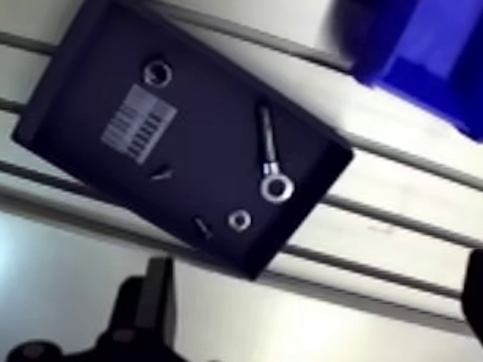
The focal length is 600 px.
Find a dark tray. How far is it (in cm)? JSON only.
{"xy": [76, 94], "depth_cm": 41.8}
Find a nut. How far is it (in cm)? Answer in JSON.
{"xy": [157, 69], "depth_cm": 40.7}
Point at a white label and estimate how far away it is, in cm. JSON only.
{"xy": [130, 126], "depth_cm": 42.7}
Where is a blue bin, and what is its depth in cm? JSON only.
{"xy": [479, 10], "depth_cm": 38.7}
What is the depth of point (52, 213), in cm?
46.2
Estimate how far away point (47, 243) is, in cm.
46.1
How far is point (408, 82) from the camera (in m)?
0.389
